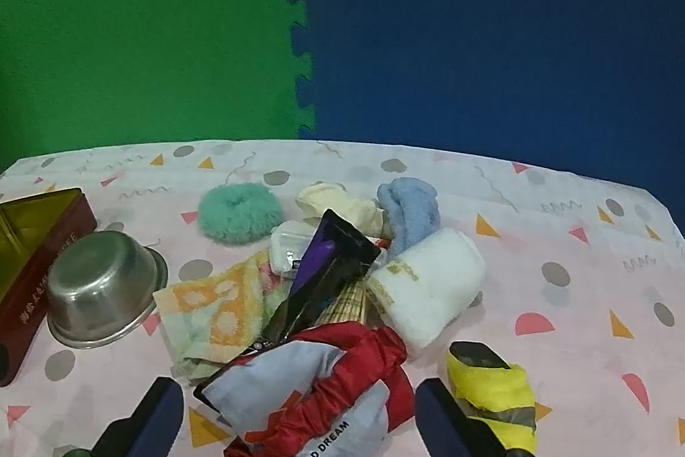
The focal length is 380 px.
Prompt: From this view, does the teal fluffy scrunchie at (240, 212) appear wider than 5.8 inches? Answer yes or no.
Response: No

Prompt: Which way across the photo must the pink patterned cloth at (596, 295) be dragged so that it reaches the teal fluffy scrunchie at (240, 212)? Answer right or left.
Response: Left

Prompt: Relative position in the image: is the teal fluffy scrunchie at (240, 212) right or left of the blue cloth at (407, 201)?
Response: Left

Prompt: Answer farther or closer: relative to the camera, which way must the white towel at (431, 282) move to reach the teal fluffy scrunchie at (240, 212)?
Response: Farther

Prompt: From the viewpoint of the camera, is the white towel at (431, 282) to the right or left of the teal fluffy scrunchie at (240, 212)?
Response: Right

